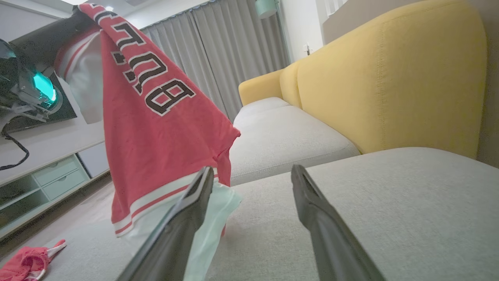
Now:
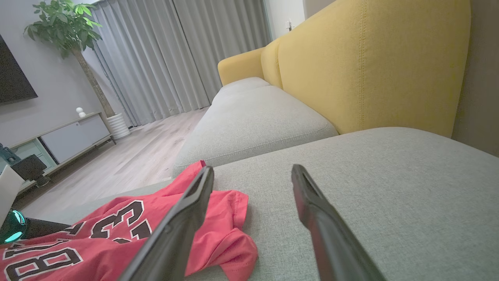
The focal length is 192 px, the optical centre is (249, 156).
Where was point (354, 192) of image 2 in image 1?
[377, 208]
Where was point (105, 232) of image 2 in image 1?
hidden
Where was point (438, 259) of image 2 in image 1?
[455, 267]
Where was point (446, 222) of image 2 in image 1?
[463, 236]
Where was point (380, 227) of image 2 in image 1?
[402, 239]
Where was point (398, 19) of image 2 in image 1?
[414, 48]
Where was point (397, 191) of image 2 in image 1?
[417, 208]
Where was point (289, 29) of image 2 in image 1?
[307, 52]
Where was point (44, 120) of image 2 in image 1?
[81, 137]
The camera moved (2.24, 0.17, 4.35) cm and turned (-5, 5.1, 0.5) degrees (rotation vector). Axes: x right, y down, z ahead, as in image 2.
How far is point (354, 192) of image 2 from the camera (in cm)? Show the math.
In image 1: (377, 208)
Lens distortion: small
With the camera's turn undone = (377, 208) rotated by (5, -5.1, -0.5) degrees = (352, 187)
Disparity in y = 187 − 192 = -5 px, too small to triangulate
Depth ≈ 24.7 cm
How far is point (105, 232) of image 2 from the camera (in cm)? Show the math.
In image 1: hidden, so can't triangulate
Depth ≈ 27.2 cm
